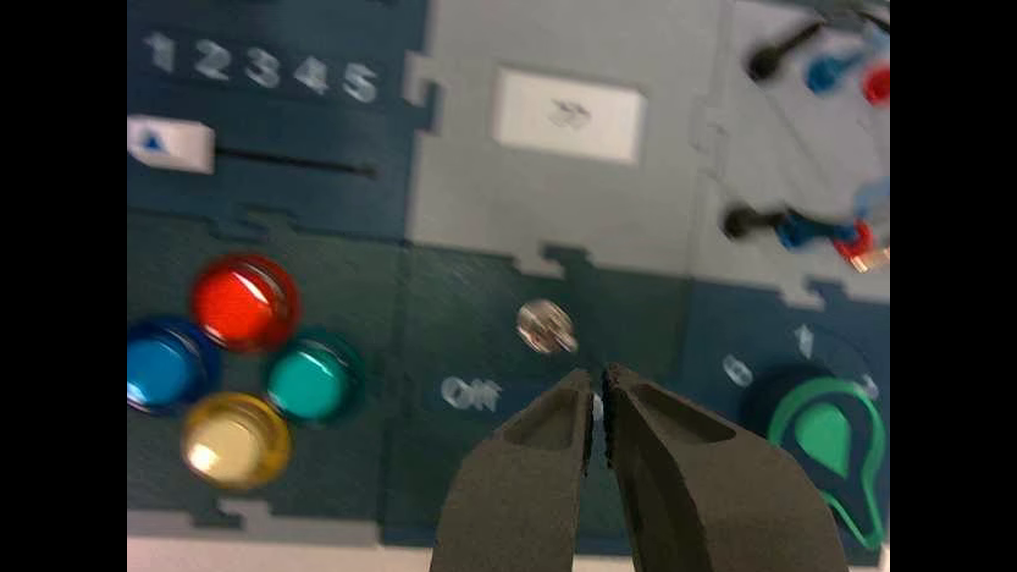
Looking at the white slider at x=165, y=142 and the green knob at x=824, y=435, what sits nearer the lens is the white slider.
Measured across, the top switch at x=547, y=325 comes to 2 centimetres.
